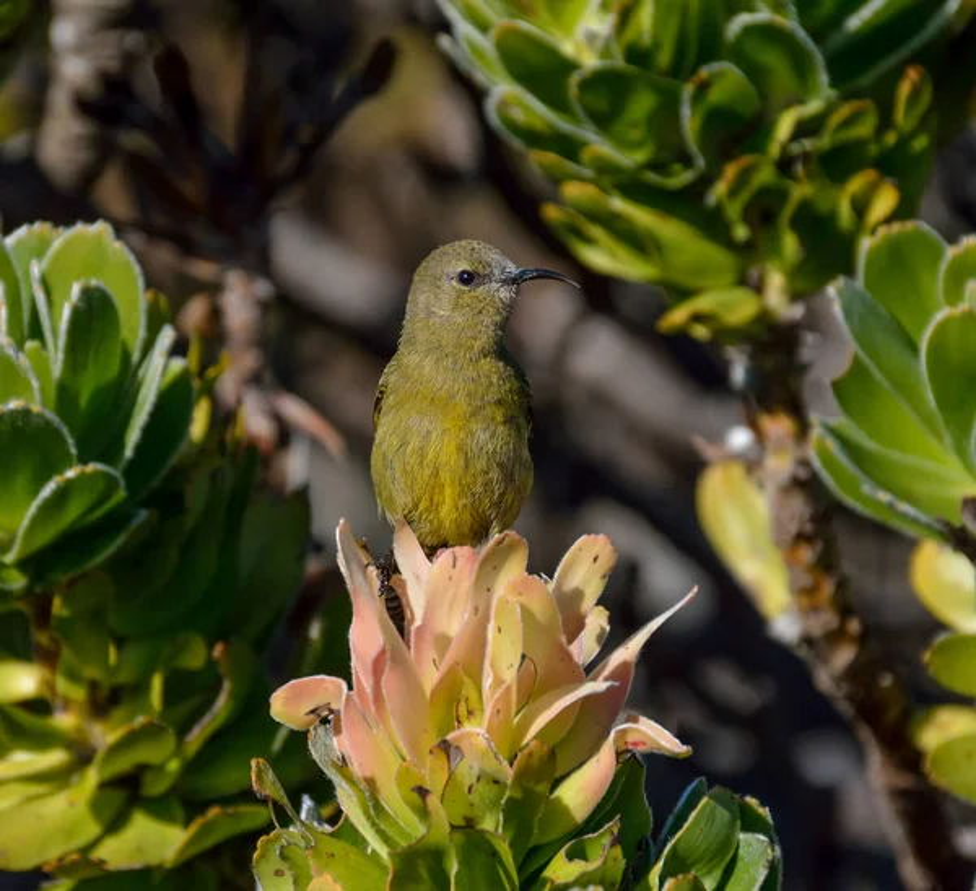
how long the pale pink petal @ x=384, y=657 is (metres)? No need to be exact. 0.06 meters.
how long the green leaf @ x=657, y=236 is (metres)? No need to be exact. 0.06 meters.
Please tell me whether the green leaf @ x=657, y=236 or the pale pink petal @ x=384, y=657 is farther from the camera. The green leaf.
How far is the green leaf @ x=657, y=236 to the pale pink petal @ x=384, y=657 (metres)? No need to be exact. 0.22 meters.
